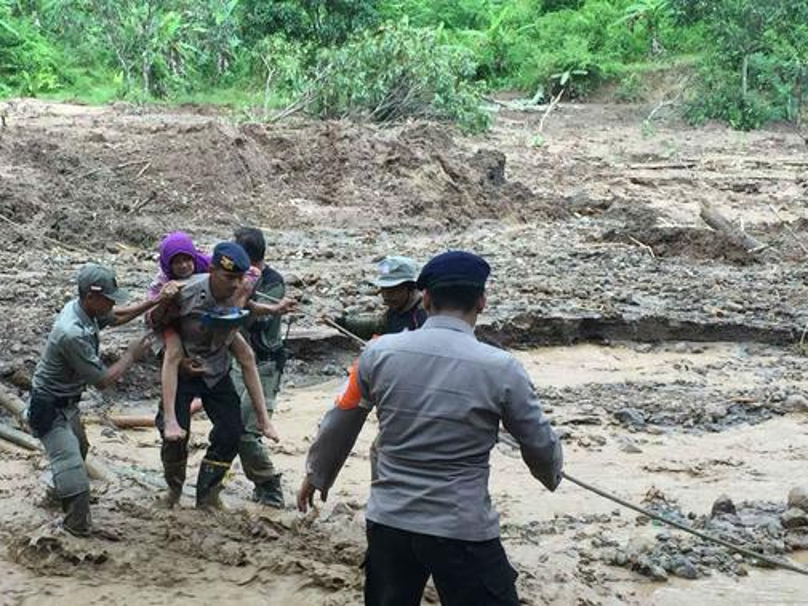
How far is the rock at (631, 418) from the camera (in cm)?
950.0
